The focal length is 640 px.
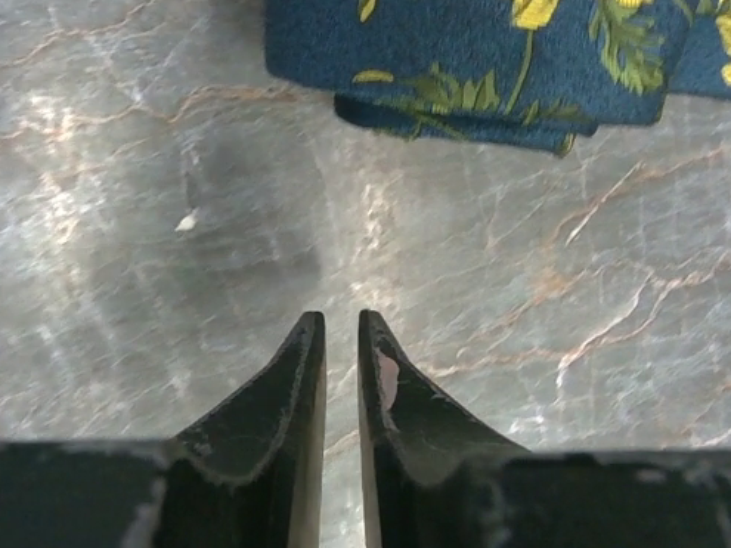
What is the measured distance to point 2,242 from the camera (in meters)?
0.150

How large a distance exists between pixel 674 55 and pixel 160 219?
120mm

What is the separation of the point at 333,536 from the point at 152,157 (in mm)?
127

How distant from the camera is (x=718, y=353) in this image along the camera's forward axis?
0.719 ft

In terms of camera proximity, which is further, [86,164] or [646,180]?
[646,180]

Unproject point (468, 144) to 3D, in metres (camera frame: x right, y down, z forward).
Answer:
(0.028, -0.035, 0.173)

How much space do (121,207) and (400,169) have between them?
72mm

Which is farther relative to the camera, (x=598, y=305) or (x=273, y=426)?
(x=598, y=305)

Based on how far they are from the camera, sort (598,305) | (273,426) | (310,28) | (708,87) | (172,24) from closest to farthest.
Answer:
(273,426) → (310,28) → (172,24) → (708,87) → (598,305)

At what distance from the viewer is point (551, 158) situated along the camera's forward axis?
0.181 meters

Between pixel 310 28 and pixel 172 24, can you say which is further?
pixel 172 24

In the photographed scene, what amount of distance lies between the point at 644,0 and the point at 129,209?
121 mm

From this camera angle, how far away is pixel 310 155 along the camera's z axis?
163 mm

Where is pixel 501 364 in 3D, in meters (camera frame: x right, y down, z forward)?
(0.041, 0.027, 0.197)

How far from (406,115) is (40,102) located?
0.085 metres

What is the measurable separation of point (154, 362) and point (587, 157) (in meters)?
0.133

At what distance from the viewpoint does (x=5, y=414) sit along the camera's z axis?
16.2cm

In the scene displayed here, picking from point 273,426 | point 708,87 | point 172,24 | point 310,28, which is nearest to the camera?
point 273,426

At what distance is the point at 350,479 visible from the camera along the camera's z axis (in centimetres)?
19.6

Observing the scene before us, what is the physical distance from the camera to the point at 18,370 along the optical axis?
0.160 metres

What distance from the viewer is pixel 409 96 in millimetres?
110

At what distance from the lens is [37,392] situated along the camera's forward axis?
0.163 meters

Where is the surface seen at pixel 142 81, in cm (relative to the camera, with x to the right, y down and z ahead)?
(-5.3, -4.5, 14.7)
